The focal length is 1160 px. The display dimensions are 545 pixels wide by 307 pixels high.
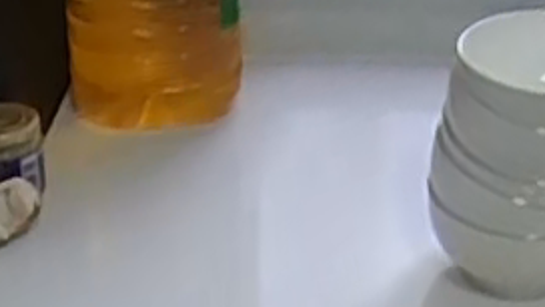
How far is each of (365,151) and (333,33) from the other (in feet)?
0.44

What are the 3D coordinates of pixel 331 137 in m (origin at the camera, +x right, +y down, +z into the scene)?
(0.055, -0.015, 1.074)

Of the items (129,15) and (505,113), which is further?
(129,15)

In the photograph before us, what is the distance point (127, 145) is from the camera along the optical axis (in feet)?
3.19

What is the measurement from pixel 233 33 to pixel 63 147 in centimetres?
16.8

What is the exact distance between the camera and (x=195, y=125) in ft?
3.19

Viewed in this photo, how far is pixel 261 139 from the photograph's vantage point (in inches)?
40.18

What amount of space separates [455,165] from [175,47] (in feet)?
1.07

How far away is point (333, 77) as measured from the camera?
110.5cm

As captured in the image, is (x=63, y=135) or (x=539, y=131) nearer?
(x=539, y=131)

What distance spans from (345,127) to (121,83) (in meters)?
0.21

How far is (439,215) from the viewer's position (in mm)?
754

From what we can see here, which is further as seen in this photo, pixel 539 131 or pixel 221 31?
pixel 221 31

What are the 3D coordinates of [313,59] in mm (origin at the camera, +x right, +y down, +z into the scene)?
(39, -90, 1116)

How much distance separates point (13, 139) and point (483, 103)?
0.36 m

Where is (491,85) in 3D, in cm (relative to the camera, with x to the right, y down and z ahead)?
(13.3, -4.1, 70.0)

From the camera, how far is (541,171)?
0.71m

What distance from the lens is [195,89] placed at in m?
0.99

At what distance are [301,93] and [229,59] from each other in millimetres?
104

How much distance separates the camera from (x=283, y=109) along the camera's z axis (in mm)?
1038

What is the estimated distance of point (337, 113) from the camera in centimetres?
107.7
